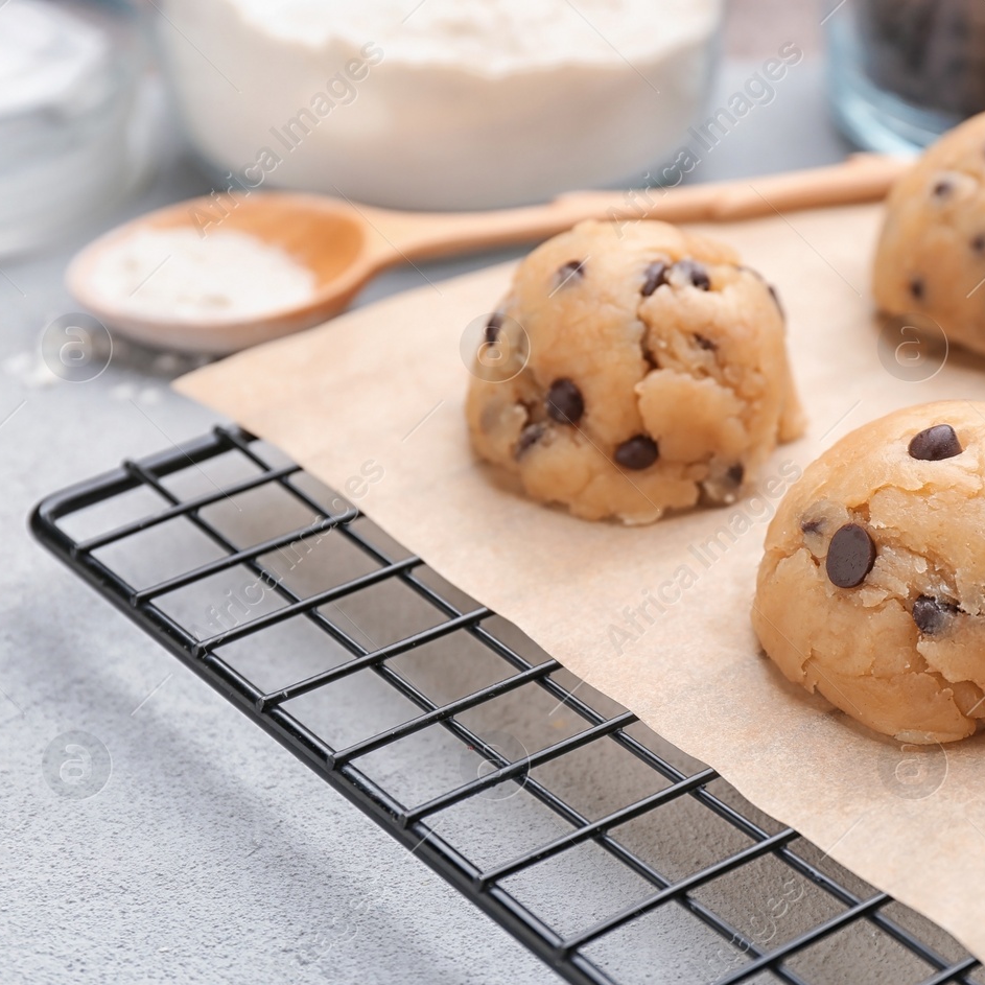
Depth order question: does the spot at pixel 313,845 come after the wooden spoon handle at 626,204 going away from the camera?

no

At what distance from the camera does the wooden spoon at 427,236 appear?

The depth is 55.5 cm.

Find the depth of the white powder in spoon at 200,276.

Its depth is about 55.0 cm.

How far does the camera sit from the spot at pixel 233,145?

It's roughly 59.3 cm from the lens.

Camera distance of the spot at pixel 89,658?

I'd say 47.0 cm.

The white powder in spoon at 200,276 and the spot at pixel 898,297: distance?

They're about 14.8 cm apart.

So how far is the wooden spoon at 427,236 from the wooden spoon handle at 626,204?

~4.3 cm

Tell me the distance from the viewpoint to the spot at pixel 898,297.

52.5 cm.

